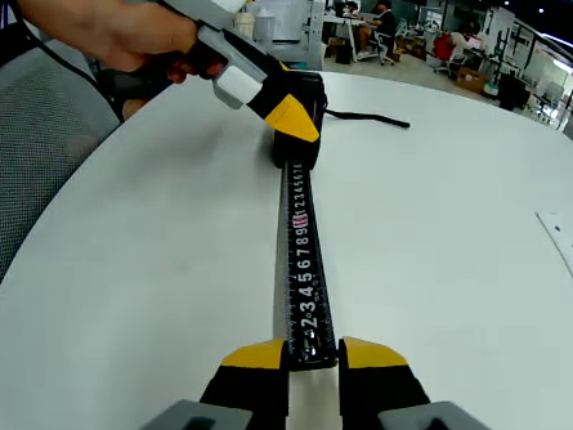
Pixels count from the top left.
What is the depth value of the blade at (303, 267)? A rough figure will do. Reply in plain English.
The blade at (303, 267) is at a depth of 16 cm.
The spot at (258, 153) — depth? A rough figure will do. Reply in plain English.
From where the picture was taken, the spot at (258, 153) is about 28 cm away.
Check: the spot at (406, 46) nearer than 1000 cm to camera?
yes
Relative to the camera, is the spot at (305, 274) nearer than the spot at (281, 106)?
yes
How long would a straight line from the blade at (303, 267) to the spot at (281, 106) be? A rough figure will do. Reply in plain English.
Measured point to point, the blade at (303, 267) and the spot at (281, 106) are 13 cm apart.
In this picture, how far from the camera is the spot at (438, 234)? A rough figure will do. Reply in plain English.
The estimated depth of the spot at (438, 234) from the camera is 20 cm.
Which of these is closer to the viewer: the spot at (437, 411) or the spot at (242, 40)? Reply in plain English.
For the spot at (437, 411) versus the spot at (242, 40), closer to the camera is the spot at (437, 411).
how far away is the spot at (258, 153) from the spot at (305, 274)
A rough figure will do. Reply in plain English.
The segment joining the spot at (305, 274) and the spot at (258, 153) has a length of 17 cm.
